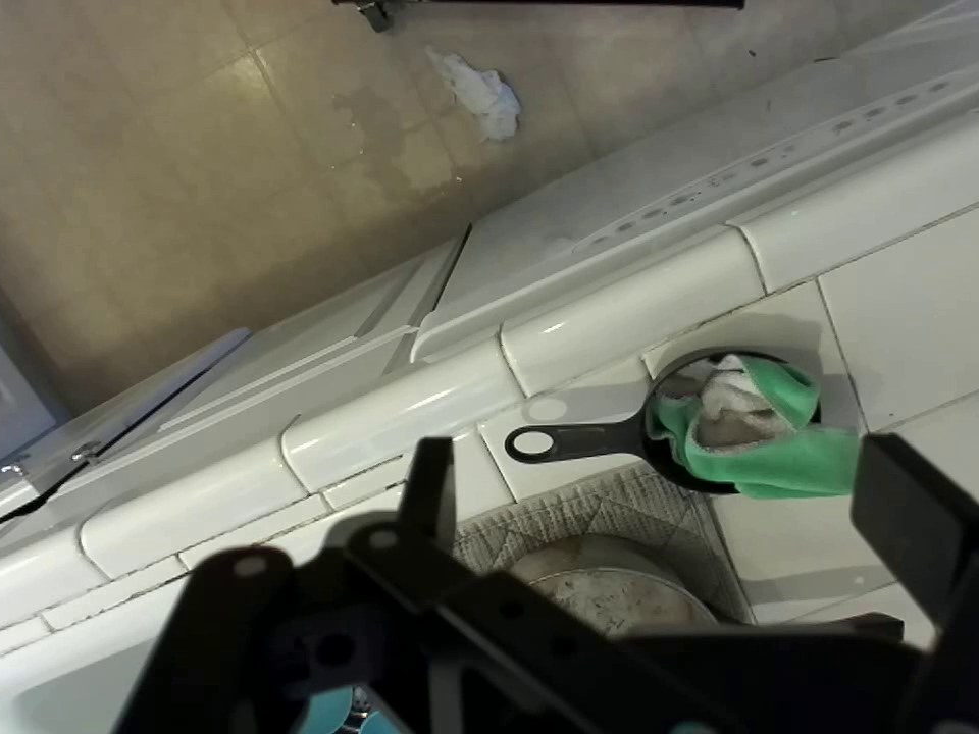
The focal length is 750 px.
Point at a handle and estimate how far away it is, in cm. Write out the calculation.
Location: (579, 439)
Endpoints: (504, 443), (641, 435)
Apparent span = sqrt((641 - 504)**2 + (443 - 435)**2) = 137 px
Physical span ~ 8.6 cm
Depth = focal length * physical span / apparent span = 750 * 8.6 / 137 = 47.1 cm
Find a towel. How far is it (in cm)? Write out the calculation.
Location: (733, 406)
Endpoints: (741, 493), (767, 358)
Apparent span = sqrt((767 - 741)**2 + (493 - 358)**2) = 137 px
Physical span ~ 8.0 cm
Depth = focal length * physical span / apparent span = 750 * 8.0 / 137 = 43.8 cm
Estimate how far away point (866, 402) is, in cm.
46.3
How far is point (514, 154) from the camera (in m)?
1.318
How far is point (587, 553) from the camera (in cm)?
46.0
